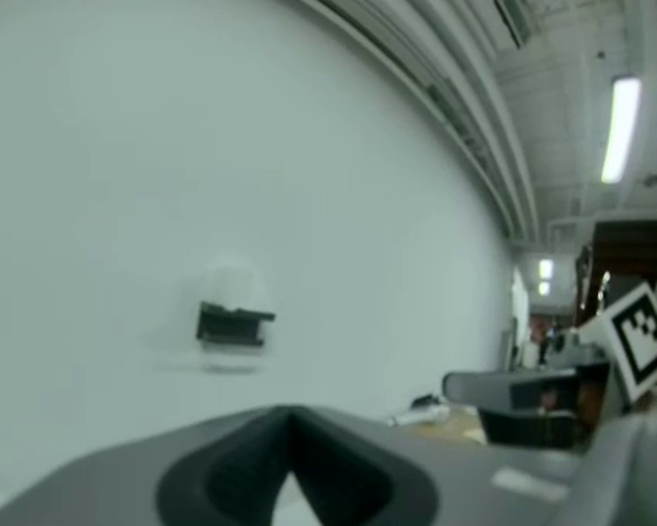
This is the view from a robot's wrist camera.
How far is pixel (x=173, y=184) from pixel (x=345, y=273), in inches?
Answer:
23.5
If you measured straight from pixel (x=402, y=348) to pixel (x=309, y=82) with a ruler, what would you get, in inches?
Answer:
47.4
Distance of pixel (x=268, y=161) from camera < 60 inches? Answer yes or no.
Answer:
yes
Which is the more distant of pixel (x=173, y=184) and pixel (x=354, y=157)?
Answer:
pixel (x=354, y=157)
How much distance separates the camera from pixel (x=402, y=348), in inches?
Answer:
42.2
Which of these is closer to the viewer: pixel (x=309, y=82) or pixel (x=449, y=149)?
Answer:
pixel (x=309, y=82)
